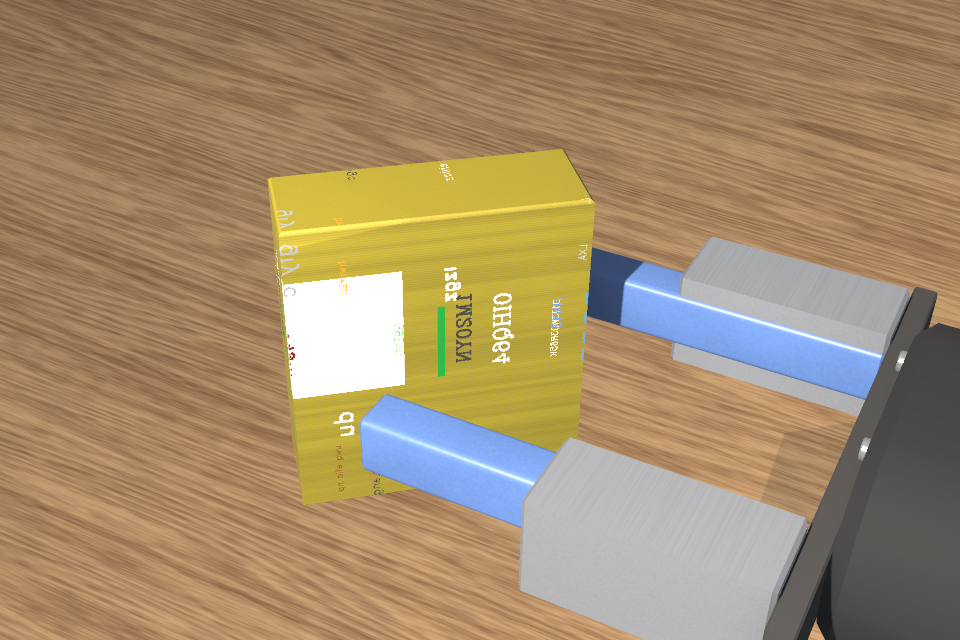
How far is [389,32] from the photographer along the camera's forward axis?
2.131 m

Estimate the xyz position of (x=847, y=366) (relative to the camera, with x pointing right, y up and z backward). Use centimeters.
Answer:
(9.1, -1.2, -32.1)

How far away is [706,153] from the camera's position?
6.399 ft

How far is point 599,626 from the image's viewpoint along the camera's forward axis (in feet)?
4.912

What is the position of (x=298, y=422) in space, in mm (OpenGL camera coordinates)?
(-45, -26, -324)

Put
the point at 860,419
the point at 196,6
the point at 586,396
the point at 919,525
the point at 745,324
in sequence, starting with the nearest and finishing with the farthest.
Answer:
the point at 919,525
the point at 860,419
the point at 745,324
the point at 586,396
the point at 196,6

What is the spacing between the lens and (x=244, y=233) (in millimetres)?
1872

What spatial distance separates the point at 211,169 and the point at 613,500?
1.760 meters

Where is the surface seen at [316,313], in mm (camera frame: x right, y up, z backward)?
(-39, 2, -307)

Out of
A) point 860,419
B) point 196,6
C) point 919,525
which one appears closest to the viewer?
point 919,525

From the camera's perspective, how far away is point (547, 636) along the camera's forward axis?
58.71 inches

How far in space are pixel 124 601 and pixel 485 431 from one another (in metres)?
1.343

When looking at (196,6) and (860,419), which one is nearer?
(860,419)

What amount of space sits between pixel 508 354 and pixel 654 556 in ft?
0.281

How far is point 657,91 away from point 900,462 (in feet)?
6.000

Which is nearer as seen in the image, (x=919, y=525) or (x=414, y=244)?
(x=919, y=525)

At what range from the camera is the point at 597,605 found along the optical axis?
271mm

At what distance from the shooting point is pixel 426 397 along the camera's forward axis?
0.329m

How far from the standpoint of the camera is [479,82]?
2054mm

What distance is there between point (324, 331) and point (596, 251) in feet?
0.273

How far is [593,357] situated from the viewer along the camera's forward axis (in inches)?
68.01

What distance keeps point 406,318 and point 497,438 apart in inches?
1.67
